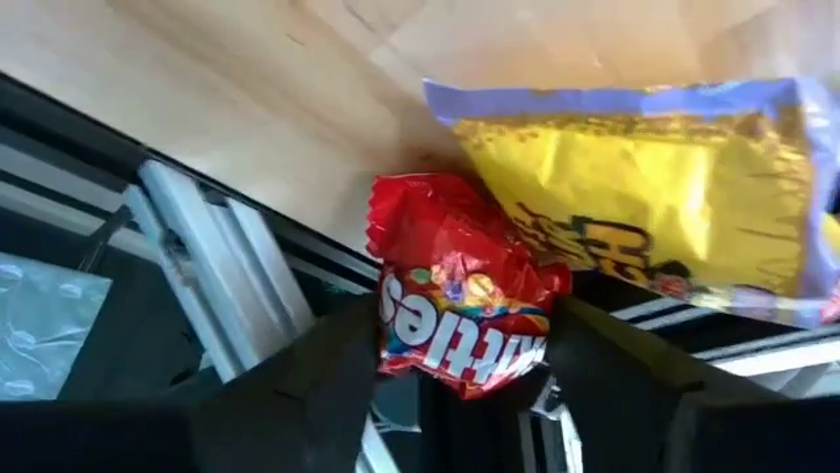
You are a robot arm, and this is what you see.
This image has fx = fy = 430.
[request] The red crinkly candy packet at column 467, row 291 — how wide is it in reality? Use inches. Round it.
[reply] 2 in
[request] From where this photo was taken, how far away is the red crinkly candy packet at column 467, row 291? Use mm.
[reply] 91 mm
